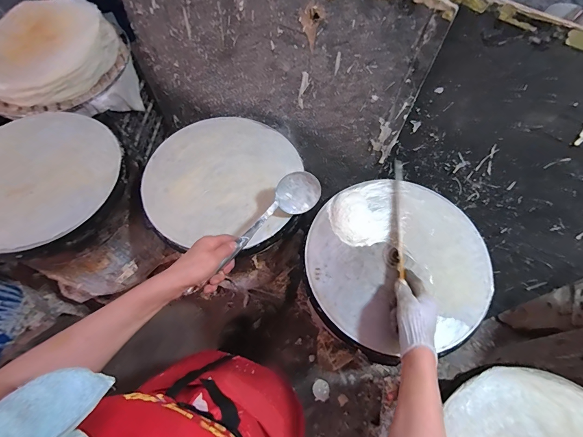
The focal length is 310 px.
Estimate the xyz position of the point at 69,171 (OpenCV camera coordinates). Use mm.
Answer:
(-519, -109, 730)

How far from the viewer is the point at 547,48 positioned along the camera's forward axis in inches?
21.31

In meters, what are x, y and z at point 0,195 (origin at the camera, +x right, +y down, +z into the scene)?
(-0.651, -0.051, 0.699)

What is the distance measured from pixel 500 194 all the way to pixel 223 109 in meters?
0.846

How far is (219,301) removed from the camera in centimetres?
154.5

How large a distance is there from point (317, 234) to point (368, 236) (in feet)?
0.366

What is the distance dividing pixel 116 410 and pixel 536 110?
0.825 metres

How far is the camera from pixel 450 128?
75.1 centimetres

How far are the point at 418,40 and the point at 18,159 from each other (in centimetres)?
92.4

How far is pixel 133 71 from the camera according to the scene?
105.3 centimetres

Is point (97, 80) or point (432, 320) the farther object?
point (97, 80)

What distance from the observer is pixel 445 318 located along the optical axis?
623 millimetres

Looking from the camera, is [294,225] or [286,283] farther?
[286,283]

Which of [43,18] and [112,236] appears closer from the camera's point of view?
[112,236]

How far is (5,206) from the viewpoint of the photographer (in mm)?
693

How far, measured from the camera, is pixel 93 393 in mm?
264

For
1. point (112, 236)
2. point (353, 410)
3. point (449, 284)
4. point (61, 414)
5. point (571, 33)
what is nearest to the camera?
point (61, 414)

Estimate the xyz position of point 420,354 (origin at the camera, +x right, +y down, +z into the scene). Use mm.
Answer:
(192, 203, 465)

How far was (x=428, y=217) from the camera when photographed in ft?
2.332

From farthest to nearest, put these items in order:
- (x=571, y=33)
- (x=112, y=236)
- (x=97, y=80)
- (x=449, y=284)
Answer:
(x=97, y=80) → (x=112, y=236) → (x=449, y=284) → (x=571, y=33)

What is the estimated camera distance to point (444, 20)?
534 millimetres

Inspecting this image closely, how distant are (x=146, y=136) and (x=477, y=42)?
1.160m

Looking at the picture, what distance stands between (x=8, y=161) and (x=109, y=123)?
1.088 feet
